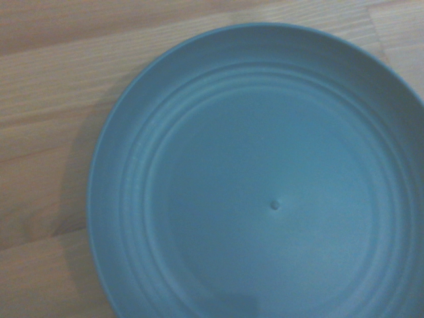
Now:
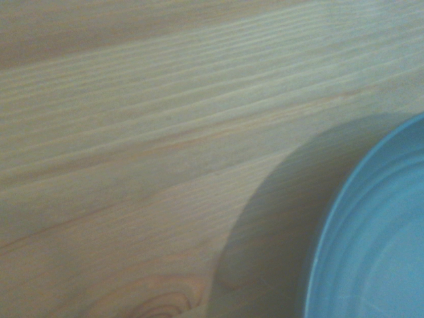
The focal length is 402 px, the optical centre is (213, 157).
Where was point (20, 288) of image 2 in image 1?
out of view
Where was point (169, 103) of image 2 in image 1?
[106, 81]
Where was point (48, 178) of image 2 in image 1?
[17, 127]
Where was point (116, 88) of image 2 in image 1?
[68, 69]
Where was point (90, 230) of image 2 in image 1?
[41, 163]
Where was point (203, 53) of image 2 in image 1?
[134, 47]
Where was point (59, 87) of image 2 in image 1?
[30, 68]
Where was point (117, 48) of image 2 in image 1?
[72, 42]
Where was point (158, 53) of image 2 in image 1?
[100, 47]
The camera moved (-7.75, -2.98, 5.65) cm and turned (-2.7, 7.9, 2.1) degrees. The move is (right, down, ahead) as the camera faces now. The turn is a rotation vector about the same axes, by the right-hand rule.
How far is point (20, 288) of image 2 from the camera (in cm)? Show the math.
In image 1: out of view, so can't triangulate
Depth by eye ≈ 14.1 cm
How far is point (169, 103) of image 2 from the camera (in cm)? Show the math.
In image 1: (106, 81)
Lens distortion: small
Without the rotation = (106, 81) rotated by (2.7, -7.9, -2.1) degrees = (39, 62)
Shift in x = 39 − 169 = -130 px
Pixels from centre = 39 − 213 = -174 px
Depth = (focal length × move right − pixels from centre × move ahead) / shift = (402 × (-7.75) − (-174) × 5.65) / (-130) = (-3115.5 − (-983.1)) / (-130) = -2132.4 / (-130) = 16.4 cm
